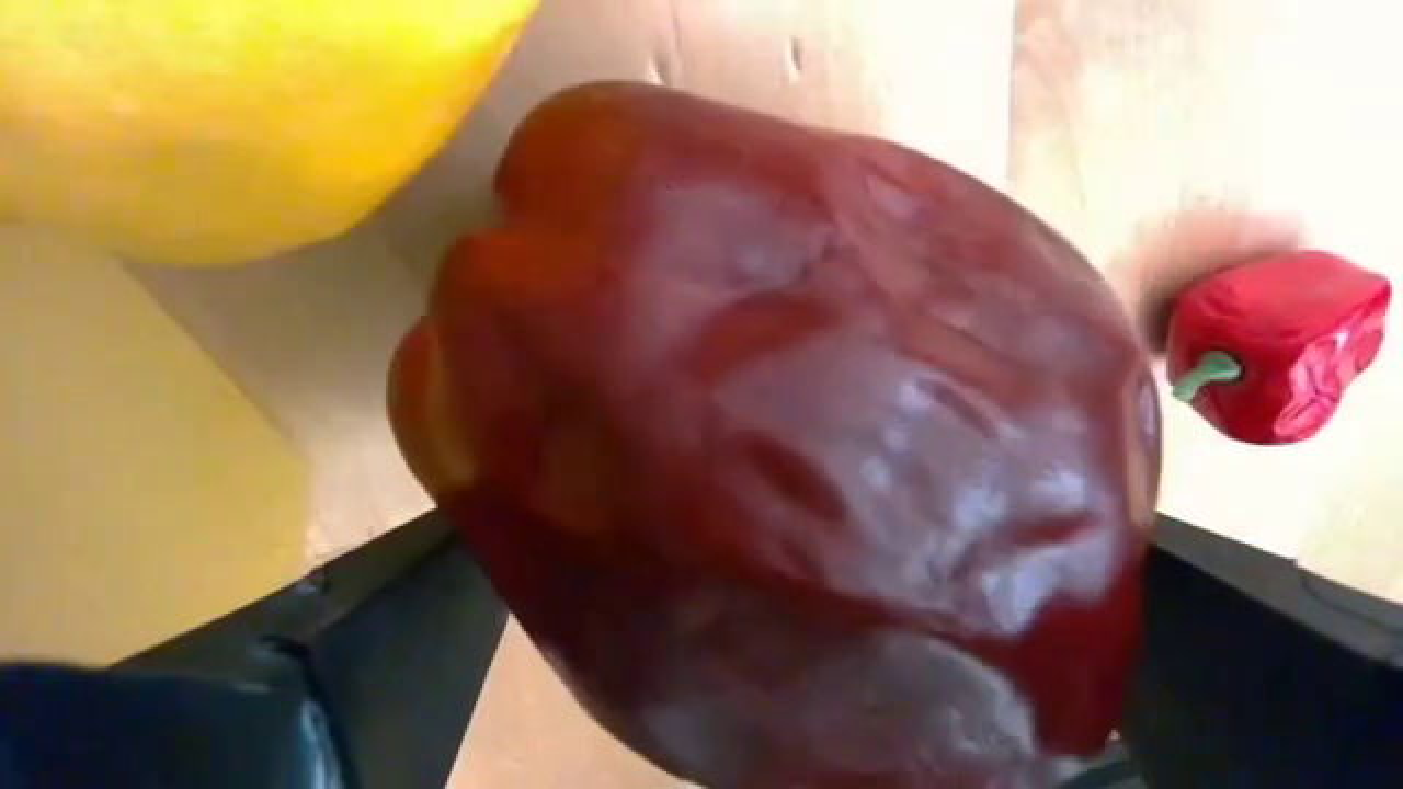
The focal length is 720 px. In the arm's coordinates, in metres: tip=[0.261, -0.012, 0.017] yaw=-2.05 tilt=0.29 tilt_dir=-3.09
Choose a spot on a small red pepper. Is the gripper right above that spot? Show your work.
Small red pepper: at (1272, 338)
Where the gripper would land: (731, 397)
Error right in the image ≈ 0.091 m
Error up in the image ≈ 0.016 m
Image right, in the arm's axes = (cos(yaw), sin(yaw)) = (cos(-2.05), sin(-2.05)) = (-0.461, -0.887)
Image up, in the arm's axes = (-sin(yaw), cos(yaw)) = (0.887, -0.461)
Move = error right · image right + error up · image up = 0.091 · (-0.461, -0.887) + 0.016 · (0.887, -0.461) = (-0.028, -0.088) m
New position = tip + move = (0.261, -0.012) + (-0.028, -0.088) = (0.233, -0.100) m
Distance to move = √((-0.028)² + (-0.088)²) = 0.092 m
Lined up (within 0.02 m)? 0.092 ≥ 0.02, so no
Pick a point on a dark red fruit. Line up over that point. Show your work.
Dark red fruit: at (790, 441)
Where the gripper would land: (731, 397)
Error right in the image ≈ -0.008 m (measured in the arm's xy plane; from this camera angle, the point appears right of the landing spot)
Error up in the image ≈ 0.039 m (measured in the arm's xy plane; from this camera angle, the point appears below the landing spot)
Image right, in the arm's axes = (cos(yaw), sin(yaw)) = (cos(-2.05), sin(-2.05)) = (-0.461, -0.887)
Image up, in the arm's axes = (-sin(yaw), cos(yaw)) = (0.887, -0.461)
Move = error right · image right + error up · image up = -0.008 · (-0.461, -0.887) + 0.039 · (0.887, -0.461) = (0.038, -0.011) m
New position = tip + move = (0.261, -0.012) + (0.038, -0.011) = (0.299, -0.023) m
Distance to move = √(0.038² + (-0.011)²) = 0.040 m
Already lined up (within 0.02 m)? 0.040 ≥ 0.02, so no
